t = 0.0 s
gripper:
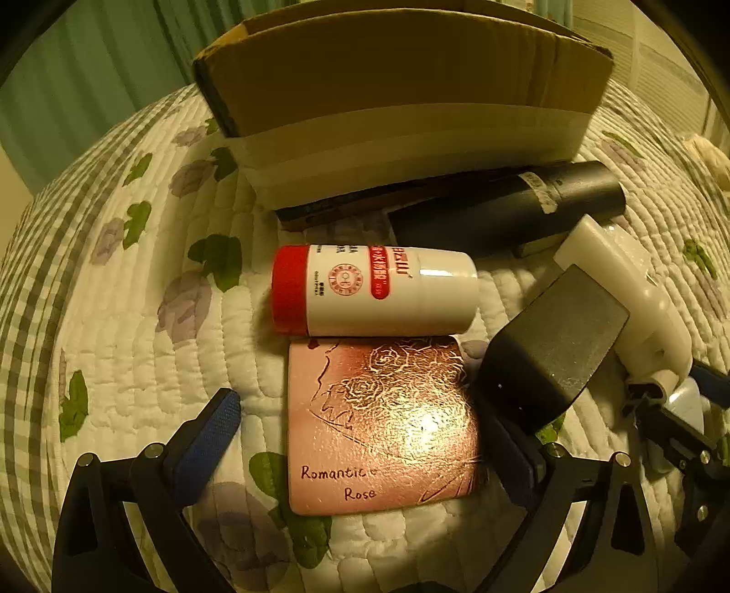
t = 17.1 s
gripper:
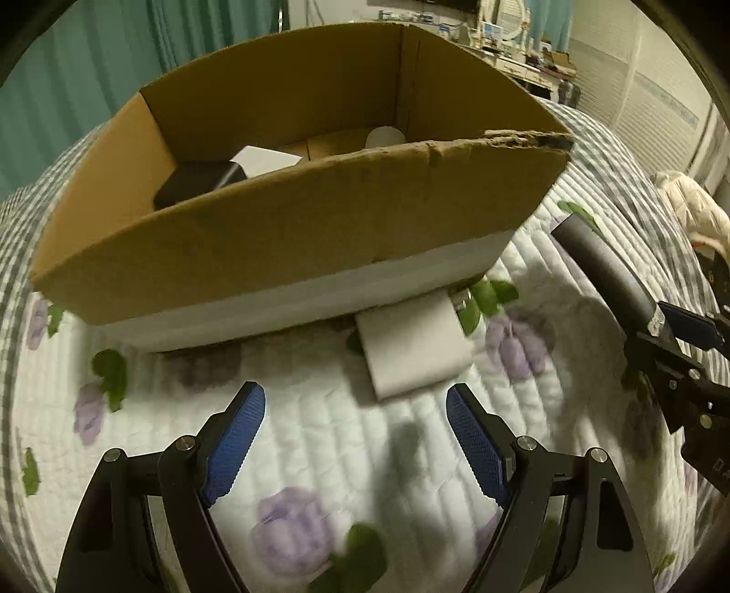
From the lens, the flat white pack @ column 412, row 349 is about 131 mm away.
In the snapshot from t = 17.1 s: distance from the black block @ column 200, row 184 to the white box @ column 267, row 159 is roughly 54 mm
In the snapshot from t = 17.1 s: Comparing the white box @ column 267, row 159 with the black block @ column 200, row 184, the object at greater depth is the white box.
